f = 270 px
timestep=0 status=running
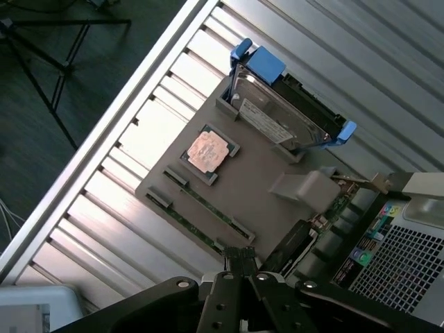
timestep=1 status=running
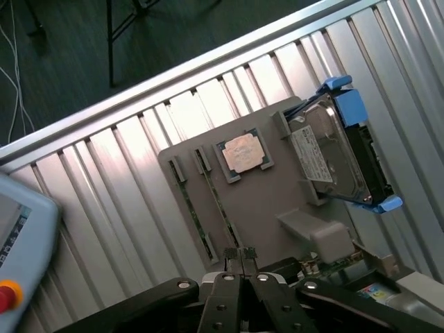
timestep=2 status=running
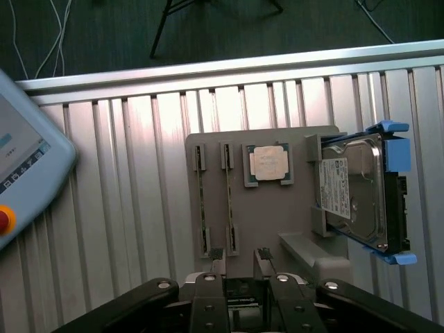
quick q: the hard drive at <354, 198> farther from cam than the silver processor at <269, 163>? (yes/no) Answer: No.
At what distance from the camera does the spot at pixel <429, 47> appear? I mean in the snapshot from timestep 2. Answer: 376 mm.
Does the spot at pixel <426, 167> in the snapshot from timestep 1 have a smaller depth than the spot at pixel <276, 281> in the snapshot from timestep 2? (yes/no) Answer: No.
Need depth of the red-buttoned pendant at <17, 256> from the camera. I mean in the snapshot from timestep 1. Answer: 330 mm.
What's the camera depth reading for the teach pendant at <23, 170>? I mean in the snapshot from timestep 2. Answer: 331 mm.
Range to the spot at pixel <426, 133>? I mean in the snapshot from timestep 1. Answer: 378 mm.
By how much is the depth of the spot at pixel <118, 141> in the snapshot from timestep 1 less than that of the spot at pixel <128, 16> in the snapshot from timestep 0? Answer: 817 mm.
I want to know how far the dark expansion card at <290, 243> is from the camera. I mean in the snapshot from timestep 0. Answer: 309 mm.
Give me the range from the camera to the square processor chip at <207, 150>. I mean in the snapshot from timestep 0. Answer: 348 mm.
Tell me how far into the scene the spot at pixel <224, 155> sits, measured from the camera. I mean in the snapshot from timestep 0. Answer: 349 mm.
